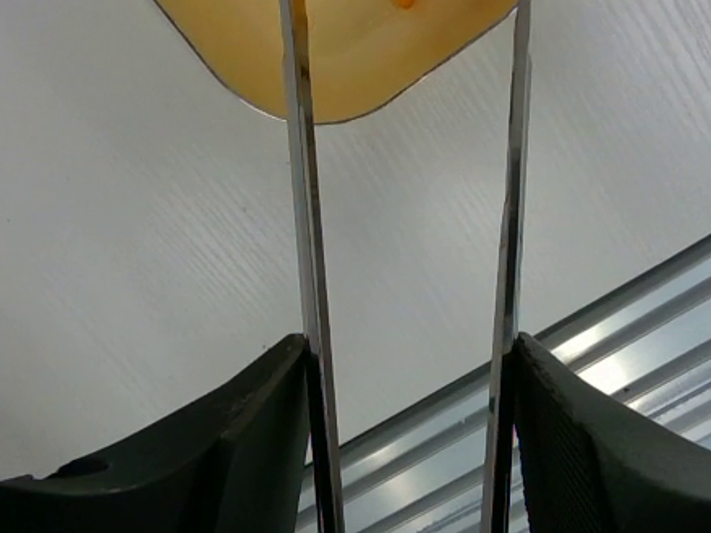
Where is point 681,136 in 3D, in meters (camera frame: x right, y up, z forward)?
(0.141, 0.056, 0.263)

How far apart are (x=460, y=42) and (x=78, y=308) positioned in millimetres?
225

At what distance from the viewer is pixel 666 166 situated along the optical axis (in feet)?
0.88

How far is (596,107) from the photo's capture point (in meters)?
0.26

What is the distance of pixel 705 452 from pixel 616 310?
0.23m

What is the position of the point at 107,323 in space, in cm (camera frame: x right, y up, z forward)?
(-12.4, -2.8, 32.6)

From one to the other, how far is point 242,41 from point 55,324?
0.17 meters

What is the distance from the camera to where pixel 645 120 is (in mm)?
262

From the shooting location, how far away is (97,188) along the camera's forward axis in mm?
299

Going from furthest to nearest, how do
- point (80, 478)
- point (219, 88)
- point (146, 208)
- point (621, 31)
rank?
point (146, 208) > point (219, 88) > point (621, 31) > point (80, 478)

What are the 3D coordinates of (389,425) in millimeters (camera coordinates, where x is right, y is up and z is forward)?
(18, -84, 334)

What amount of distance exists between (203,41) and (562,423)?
0.706ft

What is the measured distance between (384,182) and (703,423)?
20.6 cm

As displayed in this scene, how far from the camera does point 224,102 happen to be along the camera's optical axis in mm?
278

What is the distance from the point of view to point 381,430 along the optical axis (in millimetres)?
336

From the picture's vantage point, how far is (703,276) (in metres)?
0.28

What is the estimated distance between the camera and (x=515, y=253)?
0.949 feet

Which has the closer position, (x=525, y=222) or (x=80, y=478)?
(x=80, y=478)

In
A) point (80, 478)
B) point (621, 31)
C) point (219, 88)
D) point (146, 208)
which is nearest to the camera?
point (80, 478)

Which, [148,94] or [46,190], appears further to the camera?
[46,190]

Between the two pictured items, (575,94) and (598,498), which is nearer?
(598,498)

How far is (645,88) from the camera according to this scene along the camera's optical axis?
0.26 metres
